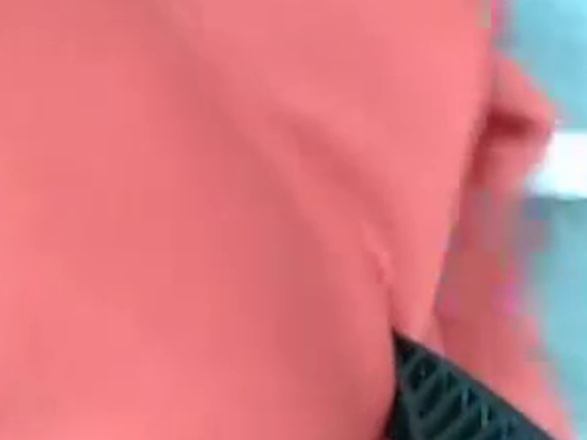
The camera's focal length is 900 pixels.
Q: Compare the depth of pixel 456,287 and pixel 502,439; which is closer to the camera?
A: Pixel 502,439.
Q: For this image, is pixel 580,301 less than 0.46 m away from the camera? Write 1 for yes and 0 for no.
A: 1
Q: Say the depth of pixel 532,249.
A: About 0.210 m.
Q: I'd like the distance from the camera to pixel 436,433.
A: About 0.112 m.
